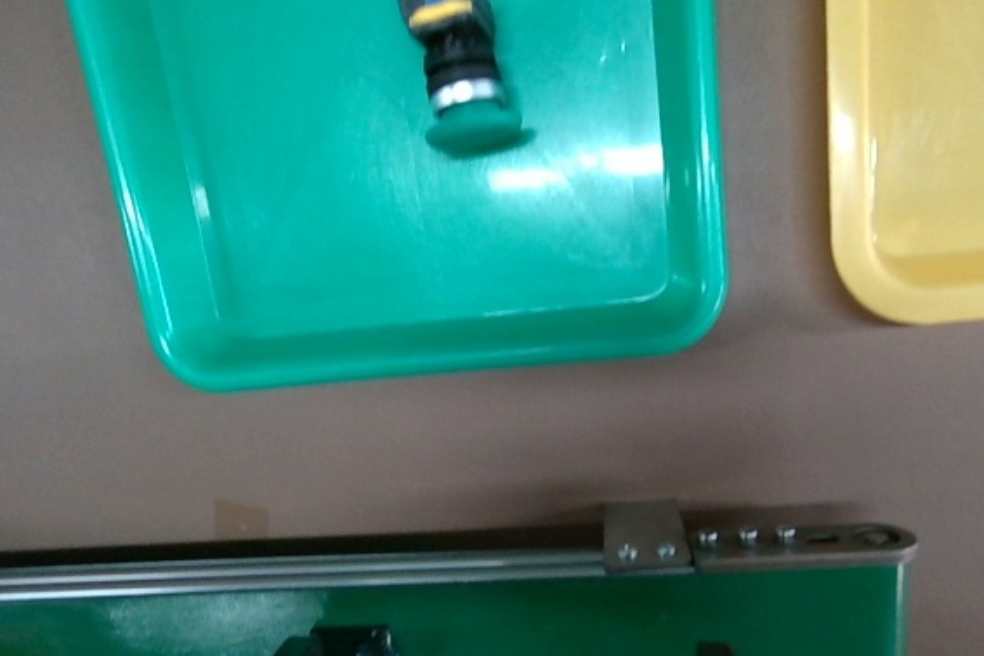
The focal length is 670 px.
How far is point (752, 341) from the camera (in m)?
0.293
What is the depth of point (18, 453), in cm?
34.8
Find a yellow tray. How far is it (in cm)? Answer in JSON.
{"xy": [969, 106], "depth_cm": 26.2}
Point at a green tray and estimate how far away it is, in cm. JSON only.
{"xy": [309, 245], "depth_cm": 30.4}
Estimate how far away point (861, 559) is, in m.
0.244
